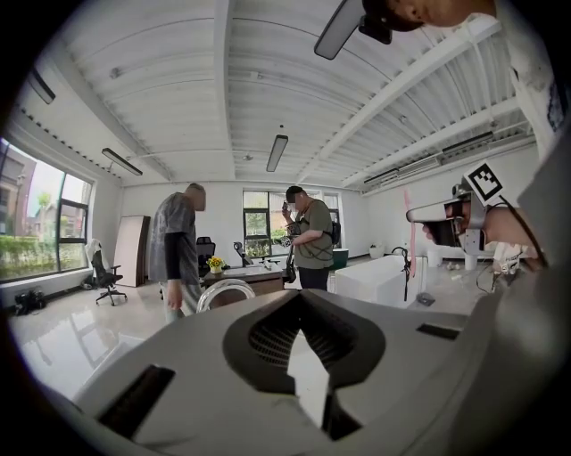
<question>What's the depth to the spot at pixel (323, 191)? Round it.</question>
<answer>438 cm</answer>
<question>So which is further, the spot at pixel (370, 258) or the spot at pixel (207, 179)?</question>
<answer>the spot at pixel (370, 258)</answer>
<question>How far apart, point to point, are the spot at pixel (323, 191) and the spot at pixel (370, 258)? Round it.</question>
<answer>289 cm</answer>
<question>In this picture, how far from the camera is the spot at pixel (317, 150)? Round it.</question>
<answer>258 cm</answer>
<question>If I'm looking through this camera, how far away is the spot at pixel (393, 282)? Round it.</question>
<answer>115 cm</answer>
